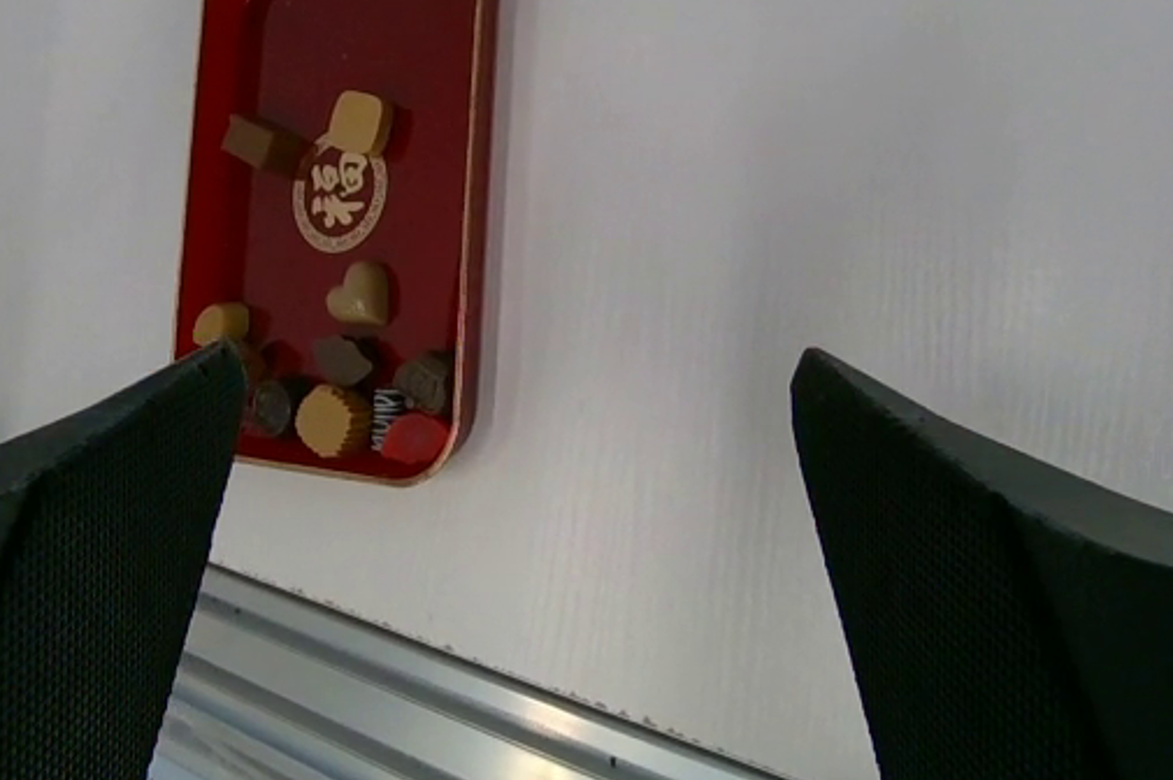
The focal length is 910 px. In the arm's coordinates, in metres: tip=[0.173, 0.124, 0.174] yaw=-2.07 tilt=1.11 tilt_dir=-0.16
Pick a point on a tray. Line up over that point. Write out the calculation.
Tray: at (370, 1)
Going straight down, the gripper lands at: (808, 375)
Error right in the picture ~ -0.189 m
Error up in the picture ~ 0.165 m
Picture right, in the arm's axes = (cos(yaw), sin(yaw)) = (cos(-2.07), sin(-2.07)) = (-0.479, -0.878)
Picture up, in the arm's axes = (-sin(yaw), cos(yaw)) = (0.878, -0.479)
Move = error right * picture right + error up * picture up = -0.189 * (-0.479, -0.878) + 0.165 * (0.878, -0.479) = (0.235, 0.087) m
Goal = tip + move = (0.173, 0.124) + (0.235, 0.087) = (0.408, 0.211) m
Distance to move = sqrt(0.235**2 + 0.087**2) = 0.251 m
Lined up already (within 0.02 m)? 0.251 >= 0.02, so no
